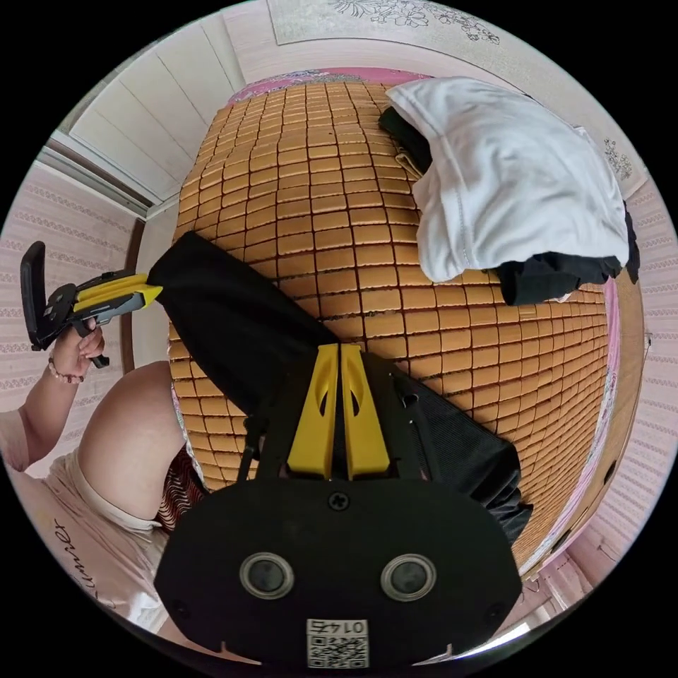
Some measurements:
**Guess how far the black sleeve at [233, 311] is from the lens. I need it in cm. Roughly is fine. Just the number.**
18

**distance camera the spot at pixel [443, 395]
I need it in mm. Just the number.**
186

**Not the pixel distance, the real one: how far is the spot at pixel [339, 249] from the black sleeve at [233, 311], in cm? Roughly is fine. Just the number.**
12

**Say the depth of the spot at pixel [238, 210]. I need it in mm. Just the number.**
181

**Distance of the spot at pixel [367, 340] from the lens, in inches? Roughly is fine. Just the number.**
7

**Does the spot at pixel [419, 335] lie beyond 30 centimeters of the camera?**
No

